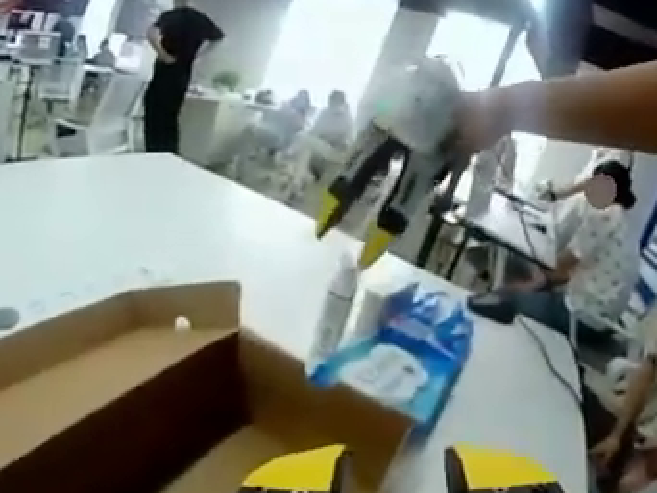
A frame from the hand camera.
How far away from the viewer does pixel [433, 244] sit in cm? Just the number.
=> 112.9
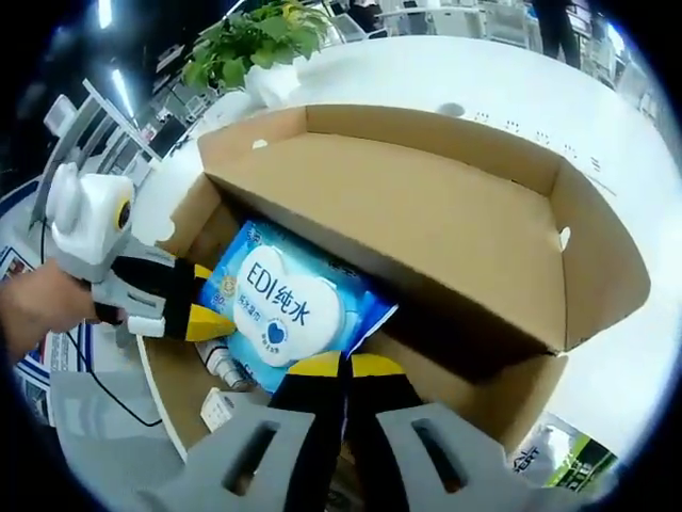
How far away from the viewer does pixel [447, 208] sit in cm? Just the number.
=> 10.3
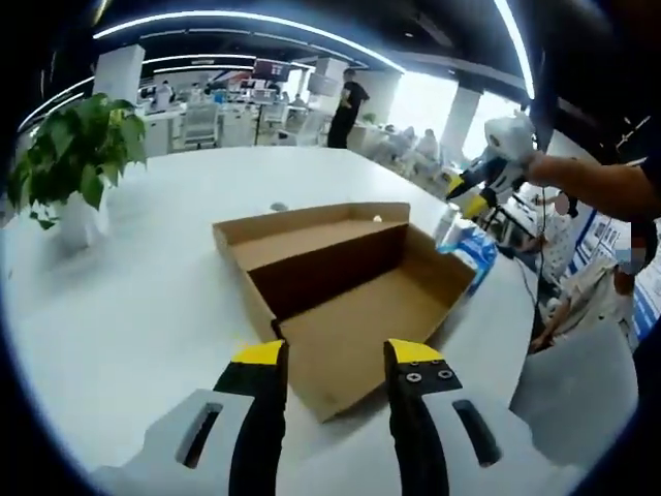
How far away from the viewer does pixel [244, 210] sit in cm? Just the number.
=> 44.4
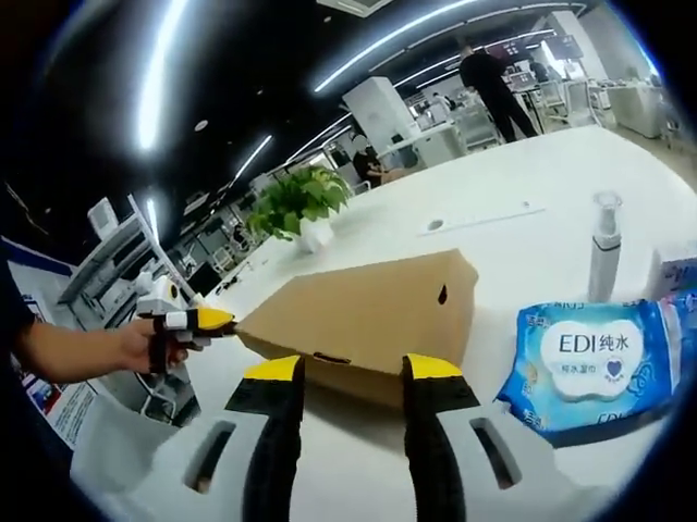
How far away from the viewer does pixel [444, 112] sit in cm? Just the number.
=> 410.2
